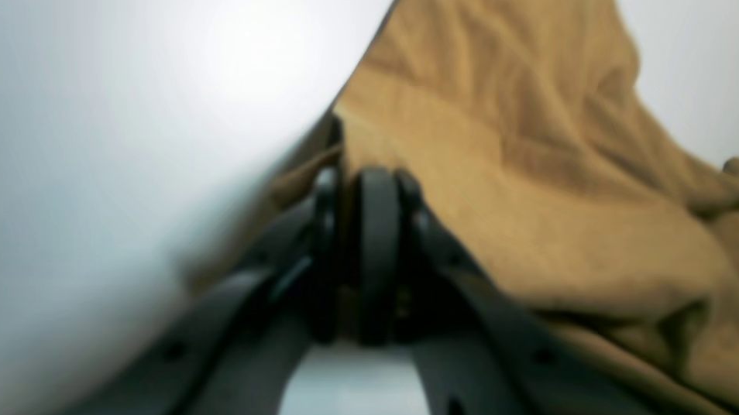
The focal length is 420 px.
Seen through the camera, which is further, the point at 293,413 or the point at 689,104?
the point at 689,104

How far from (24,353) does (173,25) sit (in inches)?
5.06

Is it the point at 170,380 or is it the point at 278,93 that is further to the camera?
the point at 278,93

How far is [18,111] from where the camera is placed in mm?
136

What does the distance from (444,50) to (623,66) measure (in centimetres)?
14.3

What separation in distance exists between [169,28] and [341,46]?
0.071 metres

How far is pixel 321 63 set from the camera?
18.9 centimetres

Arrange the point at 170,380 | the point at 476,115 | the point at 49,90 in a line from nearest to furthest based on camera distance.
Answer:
the point at 170,380, the point at 49,90, the point at 476,115

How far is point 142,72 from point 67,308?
8.9 centimetres

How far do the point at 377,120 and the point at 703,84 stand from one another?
1.222 ft

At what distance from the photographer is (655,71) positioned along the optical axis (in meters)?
0.344

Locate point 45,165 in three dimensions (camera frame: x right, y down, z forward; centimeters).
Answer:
(-11.0, -1.4, 14.0)

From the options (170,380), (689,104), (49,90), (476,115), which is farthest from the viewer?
(689,104)

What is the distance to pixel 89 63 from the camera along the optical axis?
14.6 centimetres

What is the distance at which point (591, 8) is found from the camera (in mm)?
253

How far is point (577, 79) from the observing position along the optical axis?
0.248m

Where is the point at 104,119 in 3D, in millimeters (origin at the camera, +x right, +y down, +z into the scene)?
(-95, -31, 149)

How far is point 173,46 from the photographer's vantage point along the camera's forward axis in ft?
0.524

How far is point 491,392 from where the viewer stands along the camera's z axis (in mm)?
65

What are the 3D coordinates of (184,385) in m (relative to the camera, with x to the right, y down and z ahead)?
(-0.025, 0.024, 0.056)

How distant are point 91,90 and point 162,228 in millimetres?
54

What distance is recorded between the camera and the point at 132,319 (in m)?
0.153

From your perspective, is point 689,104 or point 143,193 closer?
point 143,193
